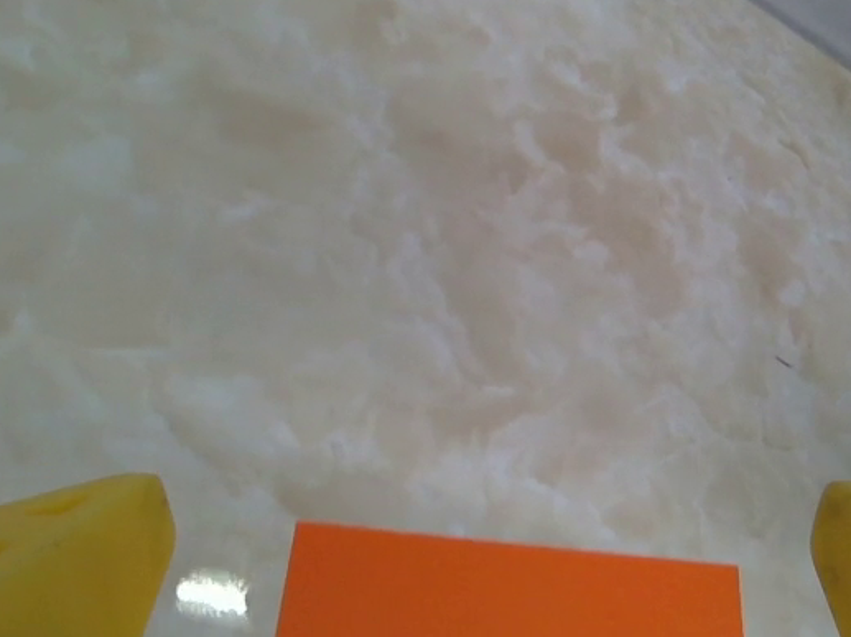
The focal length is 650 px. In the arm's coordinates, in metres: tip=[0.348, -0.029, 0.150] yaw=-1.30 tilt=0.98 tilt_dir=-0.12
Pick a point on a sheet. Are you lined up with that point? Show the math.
Sheet: pixel (507, 606)
Where the gripper would land if it went straight down: (277, 536)
Offset right in the picture ≈ 0.081 m
Offset up in the picture ≈ -0.021 m
Picture right, in the arm's axes = (cos(yaw), sin(yaw)) = (cos(-1.30), sin(-1.30)) = (0.267, -0.964)
Picture up, in the arm's axes = (-sin(yaw), cos(yaw)) = (0.964, 0.267)
Move = offset right · picture right + offset up · picture up = 0.081 · (0.267, -0.964) + (-0.021) · (0.964, 0.267) = (0.001, -0.084) m
Goal = tip + move = (0.348, -0.029) + (0.001, -0.084) = (0.349, -0.113) m
Distance to move = √(0.001² + (-0.084)²) = 0.084 m
Lined up (within 0.02 m)? 0.084 ≥ 0.02, so no
